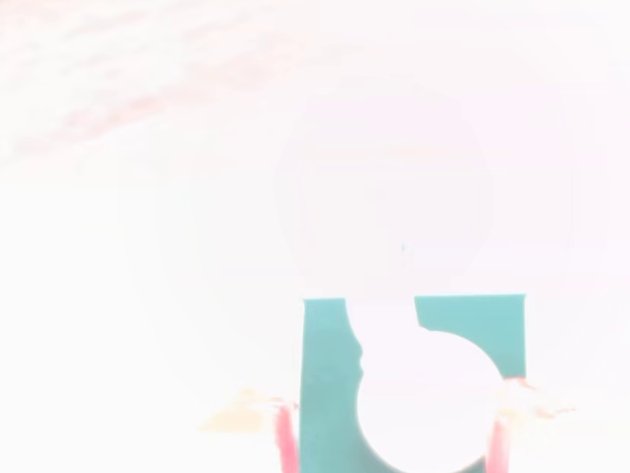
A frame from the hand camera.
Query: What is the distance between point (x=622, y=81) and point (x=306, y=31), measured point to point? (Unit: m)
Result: about 0.062 m
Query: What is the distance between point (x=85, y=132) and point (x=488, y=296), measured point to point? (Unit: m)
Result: about 0.089 m
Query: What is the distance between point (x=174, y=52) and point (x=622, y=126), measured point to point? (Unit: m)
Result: about 0.090 m
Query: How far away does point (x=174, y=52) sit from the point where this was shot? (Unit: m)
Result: about 0.187 m
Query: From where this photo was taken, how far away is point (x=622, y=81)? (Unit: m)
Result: about 0.157 m
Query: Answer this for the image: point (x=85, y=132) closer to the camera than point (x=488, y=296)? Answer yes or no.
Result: no
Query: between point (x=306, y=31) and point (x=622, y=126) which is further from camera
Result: point (x=306, y=31)
